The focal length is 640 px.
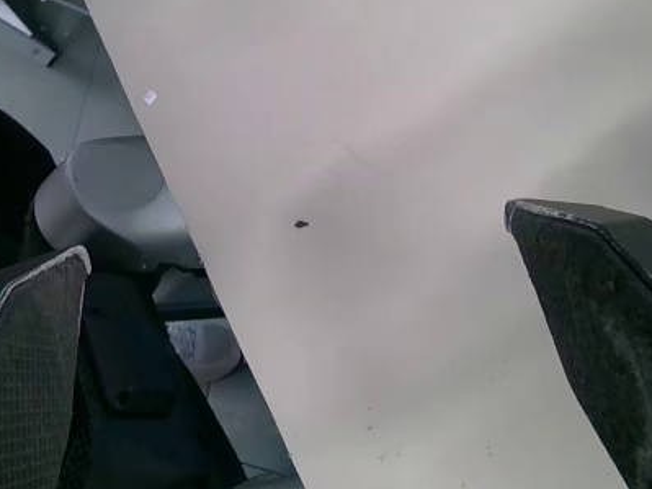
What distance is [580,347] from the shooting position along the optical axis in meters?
0.090

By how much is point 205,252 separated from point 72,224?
0.564 ft

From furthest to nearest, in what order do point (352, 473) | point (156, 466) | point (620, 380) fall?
point (156, 466)
point (352, 473)
point (620, 380)

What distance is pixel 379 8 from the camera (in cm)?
19.3

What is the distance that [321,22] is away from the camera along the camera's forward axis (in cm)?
20.1

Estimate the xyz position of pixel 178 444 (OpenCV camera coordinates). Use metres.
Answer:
(-0.080, 0.107, 0.342)

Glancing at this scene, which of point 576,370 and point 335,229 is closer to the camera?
point 576,370

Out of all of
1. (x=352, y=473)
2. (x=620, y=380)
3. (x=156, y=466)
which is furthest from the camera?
(x=156, y=466)

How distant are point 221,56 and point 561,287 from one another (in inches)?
6.13

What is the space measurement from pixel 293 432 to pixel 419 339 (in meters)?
0.041

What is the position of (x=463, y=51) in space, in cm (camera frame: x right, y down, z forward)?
(3.8, -5.4, 17.8)

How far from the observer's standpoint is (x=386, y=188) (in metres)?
0.177

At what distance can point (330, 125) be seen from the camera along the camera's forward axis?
189 mm

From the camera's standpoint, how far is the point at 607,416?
0.279ft

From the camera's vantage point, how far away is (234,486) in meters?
0.360

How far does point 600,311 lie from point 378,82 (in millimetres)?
118

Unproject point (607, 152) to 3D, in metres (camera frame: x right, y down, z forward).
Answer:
(0.065, -0.022, 0.155)

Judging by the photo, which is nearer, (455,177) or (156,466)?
(455,177)

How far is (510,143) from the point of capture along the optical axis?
6.50 inches

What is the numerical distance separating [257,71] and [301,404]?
0.107 m

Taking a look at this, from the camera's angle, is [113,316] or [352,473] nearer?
[352,473]

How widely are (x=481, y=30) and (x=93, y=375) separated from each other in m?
0.241

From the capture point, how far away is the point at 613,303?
3.17 inches
